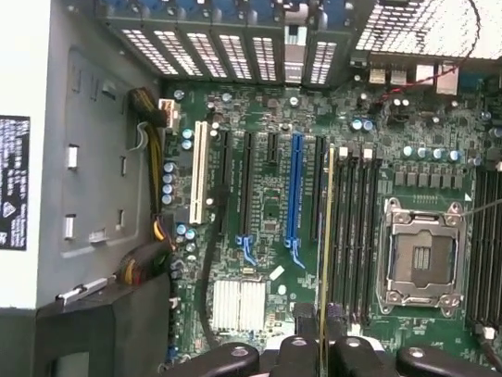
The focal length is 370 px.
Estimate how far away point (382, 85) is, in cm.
31.0
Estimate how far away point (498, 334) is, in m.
0.324
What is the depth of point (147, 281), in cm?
25.9
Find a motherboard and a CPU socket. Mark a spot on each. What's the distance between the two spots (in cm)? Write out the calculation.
Motherboard: pixel (355, 182), depth ≈ 31.9 cm
CPU socket: pixel (420, 243), depth ≈ 32.0 cm
Difference across the image ≈ 7.9 cm
Depth difference = 32.0 − 31.9 = 0.1 cm
Straight-line distance = √(difference across the image² + depth difference²) = √(7.9² + 0.1²) = 7.9 cm
